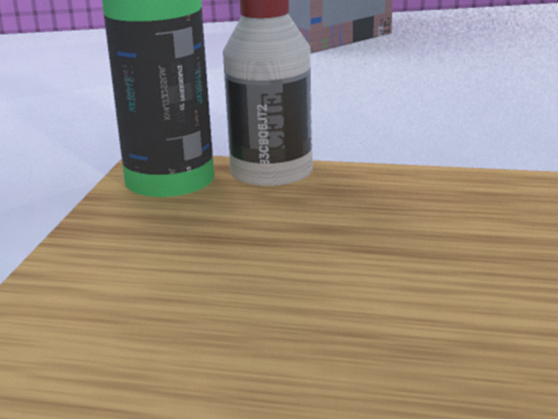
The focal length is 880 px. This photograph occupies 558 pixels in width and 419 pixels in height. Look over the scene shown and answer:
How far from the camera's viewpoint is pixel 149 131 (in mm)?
532

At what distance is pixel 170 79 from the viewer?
519 millimetres

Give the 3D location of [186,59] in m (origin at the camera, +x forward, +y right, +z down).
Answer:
(0.520, -0.054, -0.088)

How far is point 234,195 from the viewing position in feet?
1.80

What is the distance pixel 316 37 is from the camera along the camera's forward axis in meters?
0.83

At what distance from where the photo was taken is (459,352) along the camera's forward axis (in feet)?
1.28

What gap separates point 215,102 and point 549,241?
324mm

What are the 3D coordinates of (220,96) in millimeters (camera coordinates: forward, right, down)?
(728, -49, -93)

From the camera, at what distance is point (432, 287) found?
44.0cm

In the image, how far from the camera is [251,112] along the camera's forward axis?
54.1 cm

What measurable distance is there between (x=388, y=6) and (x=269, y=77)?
0.38 metres

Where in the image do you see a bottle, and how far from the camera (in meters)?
(267, 92), 0.533 meters

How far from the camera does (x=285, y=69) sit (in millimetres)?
530
